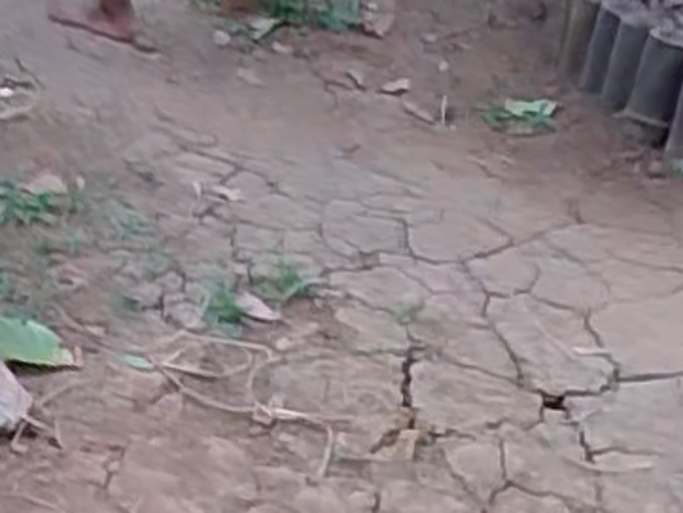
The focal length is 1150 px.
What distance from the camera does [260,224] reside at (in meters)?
1.513

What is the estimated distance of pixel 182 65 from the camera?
7.223 ft

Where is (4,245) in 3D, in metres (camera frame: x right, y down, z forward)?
(-0.416, -0.014, 1.431)

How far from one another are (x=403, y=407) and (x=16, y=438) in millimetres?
378

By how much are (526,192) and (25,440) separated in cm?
93.3

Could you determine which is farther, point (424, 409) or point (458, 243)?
point (458, 243)

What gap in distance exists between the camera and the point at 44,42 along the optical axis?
2203 millimetres

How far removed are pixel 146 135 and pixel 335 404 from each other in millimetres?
778

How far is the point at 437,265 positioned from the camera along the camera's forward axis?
145.4cm

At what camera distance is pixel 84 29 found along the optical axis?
219.9 centimetres

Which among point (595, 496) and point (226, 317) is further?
point (226, 317)

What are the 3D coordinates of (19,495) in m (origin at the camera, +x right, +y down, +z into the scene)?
(-0.287, 0.213, 1.034)

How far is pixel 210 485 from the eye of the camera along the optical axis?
1.044 m

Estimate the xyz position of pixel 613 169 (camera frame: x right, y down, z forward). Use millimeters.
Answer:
(434, -139, 1819)

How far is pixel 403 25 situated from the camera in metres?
2.558

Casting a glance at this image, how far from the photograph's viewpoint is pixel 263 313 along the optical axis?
1.304 meters

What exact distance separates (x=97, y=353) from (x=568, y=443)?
1.623ft

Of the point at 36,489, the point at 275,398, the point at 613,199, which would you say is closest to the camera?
the point at 36,489

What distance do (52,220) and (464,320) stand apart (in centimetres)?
54.8

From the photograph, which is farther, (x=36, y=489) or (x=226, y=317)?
(x=226, y=317)

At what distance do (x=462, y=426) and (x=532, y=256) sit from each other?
0.420 meters

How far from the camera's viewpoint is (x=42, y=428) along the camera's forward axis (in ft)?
3.591

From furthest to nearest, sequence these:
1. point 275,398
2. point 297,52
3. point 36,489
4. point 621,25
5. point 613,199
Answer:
point 297,52, point 621,25, point 613,199, point 275,398, point 36,489
